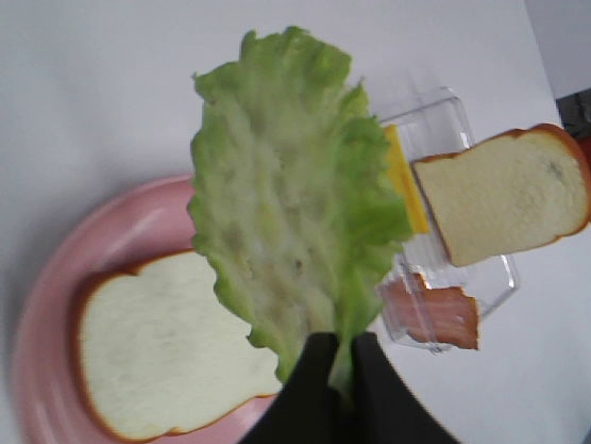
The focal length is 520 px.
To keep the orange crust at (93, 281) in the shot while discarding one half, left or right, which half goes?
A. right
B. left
A.
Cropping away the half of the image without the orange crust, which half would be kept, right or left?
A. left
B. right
A.
